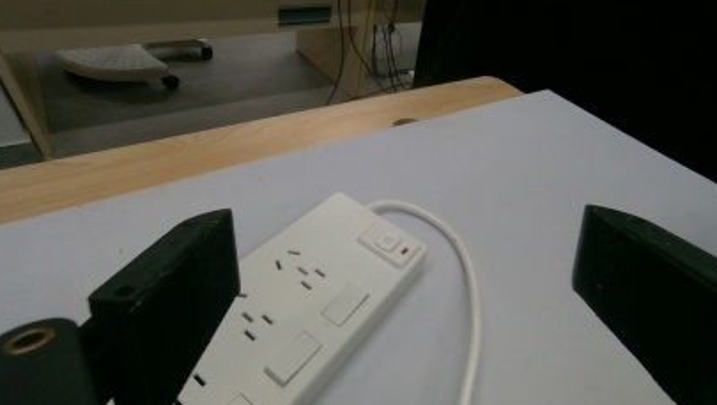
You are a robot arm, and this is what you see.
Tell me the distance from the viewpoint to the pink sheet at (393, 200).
Not in the image.
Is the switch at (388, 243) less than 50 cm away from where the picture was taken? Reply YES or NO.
YES.
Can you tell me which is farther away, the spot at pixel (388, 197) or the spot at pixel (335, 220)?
The spot at pixel (388, 197).
